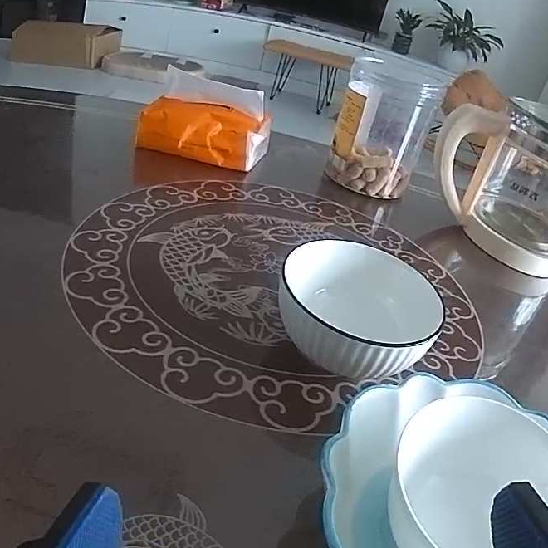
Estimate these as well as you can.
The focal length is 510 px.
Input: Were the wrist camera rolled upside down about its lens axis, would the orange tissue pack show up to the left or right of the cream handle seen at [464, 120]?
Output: right
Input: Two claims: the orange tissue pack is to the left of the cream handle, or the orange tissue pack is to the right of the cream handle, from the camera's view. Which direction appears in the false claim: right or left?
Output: right
